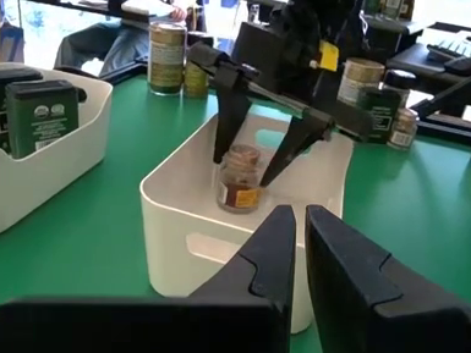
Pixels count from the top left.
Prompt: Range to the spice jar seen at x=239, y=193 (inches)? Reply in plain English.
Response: The depth of the spice jar seen at x=239, y=193 is 14.7 in.

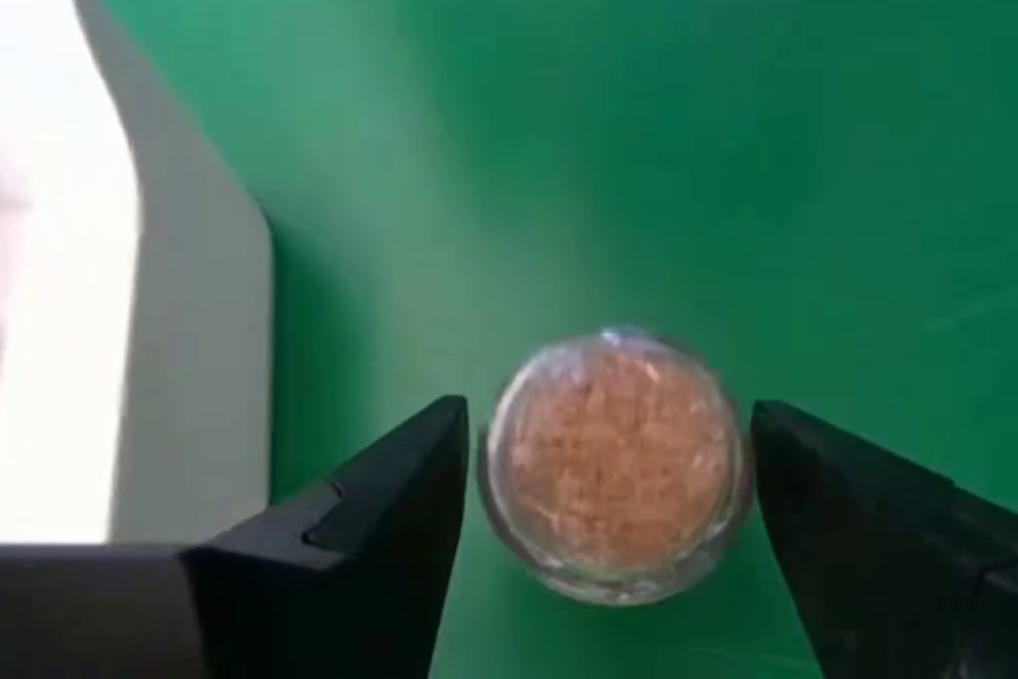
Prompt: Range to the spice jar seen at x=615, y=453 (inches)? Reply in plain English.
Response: The depth of the spice jar seen at x=615, y=453 is 3.4 in.

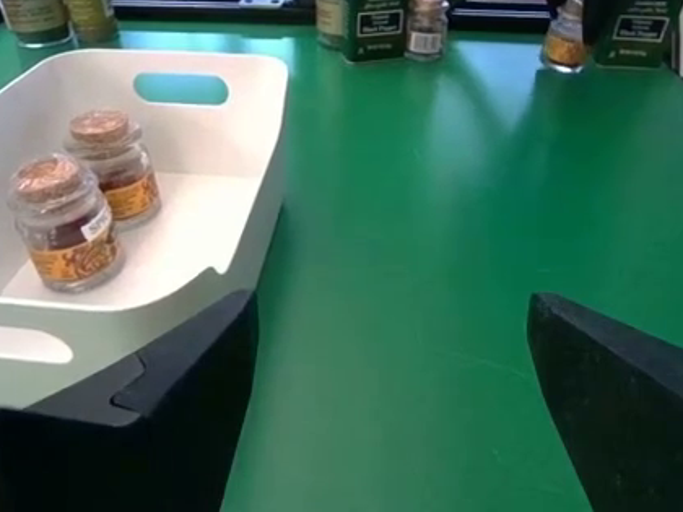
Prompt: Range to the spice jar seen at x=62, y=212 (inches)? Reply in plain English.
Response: The depth of the spice jar seen at x=62, y=212 is 9.1 in.

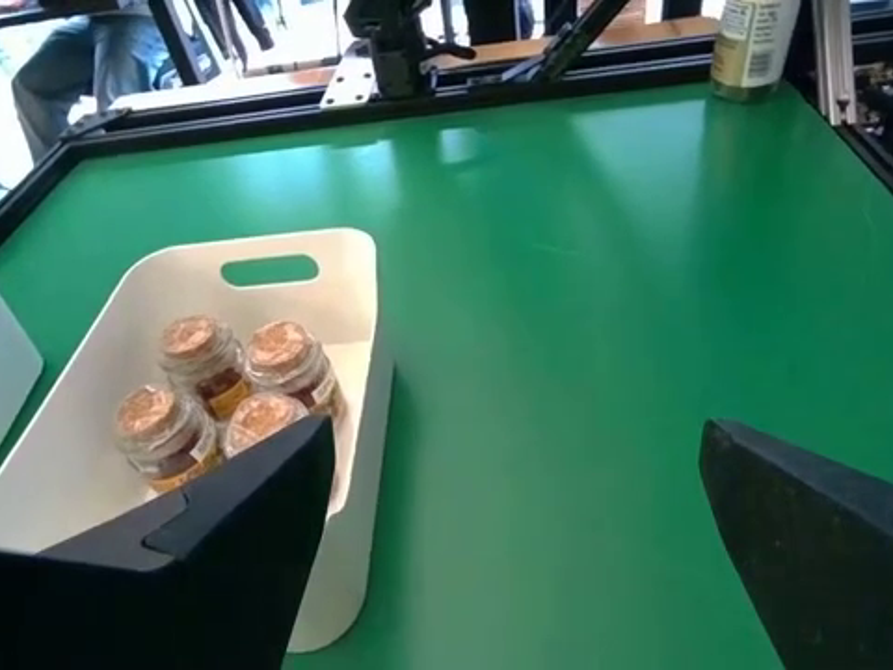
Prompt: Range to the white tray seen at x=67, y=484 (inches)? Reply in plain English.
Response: The depth of the white tray seen at x=67, y=484 is 10.5 in.

